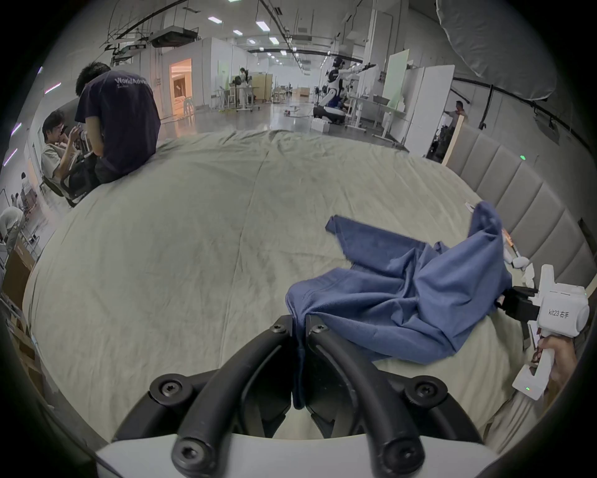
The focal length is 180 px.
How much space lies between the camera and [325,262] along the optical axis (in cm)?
27.2

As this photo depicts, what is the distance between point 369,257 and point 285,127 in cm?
330.9

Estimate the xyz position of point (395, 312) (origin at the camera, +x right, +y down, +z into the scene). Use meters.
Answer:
(0.125, 0.093, 0.194)

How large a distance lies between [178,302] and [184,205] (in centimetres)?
23.1

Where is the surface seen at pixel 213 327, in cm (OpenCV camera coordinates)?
(-10.6, 10.8, 18.7)

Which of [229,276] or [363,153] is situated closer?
[229,276]

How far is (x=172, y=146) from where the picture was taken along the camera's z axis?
0.634m

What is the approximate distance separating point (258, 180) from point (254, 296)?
0.302 metres

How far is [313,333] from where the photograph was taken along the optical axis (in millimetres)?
81

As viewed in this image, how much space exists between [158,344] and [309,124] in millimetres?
3788

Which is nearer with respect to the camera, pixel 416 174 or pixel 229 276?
pixel 229 276

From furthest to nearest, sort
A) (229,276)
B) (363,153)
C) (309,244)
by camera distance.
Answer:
(363,153), (309,244), (229,276)

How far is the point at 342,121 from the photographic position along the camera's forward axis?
3246mm

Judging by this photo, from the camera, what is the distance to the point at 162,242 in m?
0.262

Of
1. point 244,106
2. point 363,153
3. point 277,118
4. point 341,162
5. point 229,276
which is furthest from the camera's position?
point 244,106

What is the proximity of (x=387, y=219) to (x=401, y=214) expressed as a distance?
57mm

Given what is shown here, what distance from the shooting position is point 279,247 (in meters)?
0.283

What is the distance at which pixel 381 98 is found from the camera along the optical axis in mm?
2494

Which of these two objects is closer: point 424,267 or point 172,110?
point 424,267

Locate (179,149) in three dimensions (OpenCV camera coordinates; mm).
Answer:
(-522, -396, 596)

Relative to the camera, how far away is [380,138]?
3.063 metres

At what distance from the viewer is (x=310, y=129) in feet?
9.098

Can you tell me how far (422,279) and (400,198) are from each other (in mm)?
304
